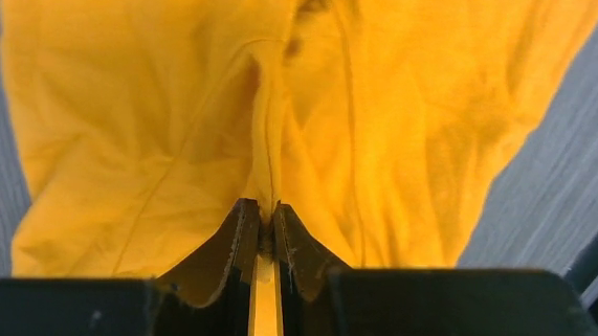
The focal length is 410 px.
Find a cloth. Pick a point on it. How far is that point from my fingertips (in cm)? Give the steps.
Where the fingertips would meet: pixel (263, 208), depth ≈ 14.9 cm
Cloth: pixel (350, 62), depth ≈ 15.1 cm
Forward = object depth - fingertip depth = 15.1 - 14.9 = 0.2 cm
Right of the fingertips ≈ 3.2 cm
Down from the fingertips ≈ -5.4 cm
Distance = √(forward² + right² + down²) = √(0.2² + 3.2² + (-5.4)²) = 6.3 cm
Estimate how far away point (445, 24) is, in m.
0.147
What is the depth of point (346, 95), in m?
0.160
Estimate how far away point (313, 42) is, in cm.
14.7
